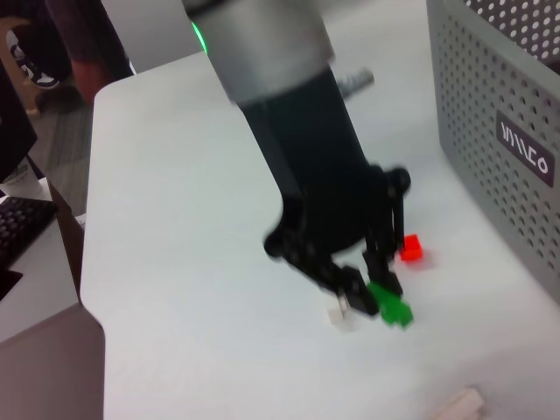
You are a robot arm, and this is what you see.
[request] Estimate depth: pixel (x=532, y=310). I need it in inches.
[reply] approx. 13.5 inches
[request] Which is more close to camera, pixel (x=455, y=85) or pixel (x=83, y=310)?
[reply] pixel (x=455, y=85)
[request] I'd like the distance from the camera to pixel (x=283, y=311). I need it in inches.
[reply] approx. 15.5 inches
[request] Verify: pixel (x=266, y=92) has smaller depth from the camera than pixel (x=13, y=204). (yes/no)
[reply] yes
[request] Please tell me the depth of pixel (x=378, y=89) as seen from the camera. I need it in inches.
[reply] approx. 22.1 inches
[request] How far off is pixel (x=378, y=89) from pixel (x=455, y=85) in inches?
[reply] approx. 7.8 inches
